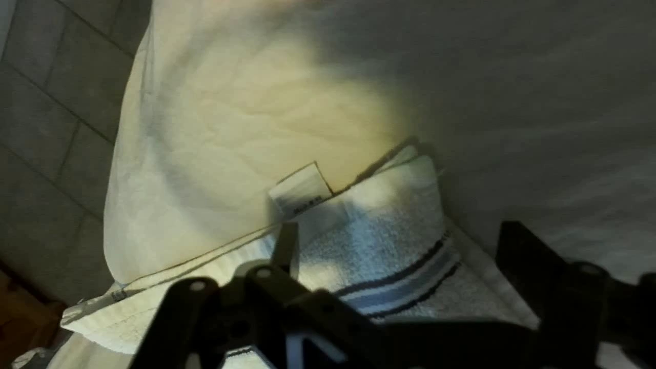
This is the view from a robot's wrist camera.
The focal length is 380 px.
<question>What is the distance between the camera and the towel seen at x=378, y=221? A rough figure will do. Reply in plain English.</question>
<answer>Looks like 17 cm.</answer>
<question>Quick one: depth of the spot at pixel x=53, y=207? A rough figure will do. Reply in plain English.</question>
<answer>Its depth is about 148 cm.</answer>
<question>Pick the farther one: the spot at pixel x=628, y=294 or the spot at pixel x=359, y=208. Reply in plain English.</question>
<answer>I think the spot at pixel x=359, y=208.</answer>
